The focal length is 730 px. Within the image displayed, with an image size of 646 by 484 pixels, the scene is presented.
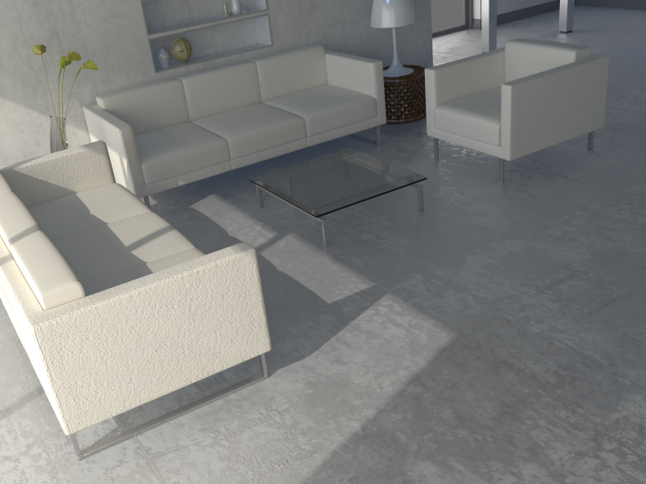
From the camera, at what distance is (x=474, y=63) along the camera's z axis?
15.7ft

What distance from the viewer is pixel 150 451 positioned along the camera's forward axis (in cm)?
255

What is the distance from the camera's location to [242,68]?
516 centimetres

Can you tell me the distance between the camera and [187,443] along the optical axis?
2571 millimetres

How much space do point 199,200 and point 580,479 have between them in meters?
3.09

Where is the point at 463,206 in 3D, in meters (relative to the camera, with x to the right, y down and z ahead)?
(0.79, -0.20, 4.18)

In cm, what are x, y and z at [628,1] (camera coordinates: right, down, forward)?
(350, -276, 870)

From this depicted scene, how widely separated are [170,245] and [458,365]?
1.34m

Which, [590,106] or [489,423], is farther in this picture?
[590,106]

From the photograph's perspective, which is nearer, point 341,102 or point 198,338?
point 198,338

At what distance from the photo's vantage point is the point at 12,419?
110 inches

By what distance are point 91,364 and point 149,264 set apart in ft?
2.42

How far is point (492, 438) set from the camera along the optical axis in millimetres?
2452

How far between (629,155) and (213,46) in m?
2.98

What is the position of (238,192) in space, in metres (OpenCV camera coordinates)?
(-0.55, -0.32, 4.77)

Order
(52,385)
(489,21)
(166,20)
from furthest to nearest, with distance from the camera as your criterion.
(489,21) > (166,20) > (52,385)

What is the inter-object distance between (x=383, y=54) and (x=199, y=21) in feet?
5.20

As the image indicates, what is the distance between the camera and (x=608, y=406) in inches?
100.0

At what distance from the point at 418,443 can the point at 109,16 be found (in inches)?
142

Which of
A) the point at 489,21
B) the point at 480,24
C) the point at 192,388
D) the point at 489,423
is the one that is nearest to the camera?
the point at 489,423

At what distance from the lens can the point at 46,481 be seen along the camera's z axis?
8.09ft

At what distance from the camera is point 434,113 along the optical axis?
15.5ft

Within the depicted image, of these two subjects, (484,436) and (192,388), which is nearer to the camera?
(484,436)
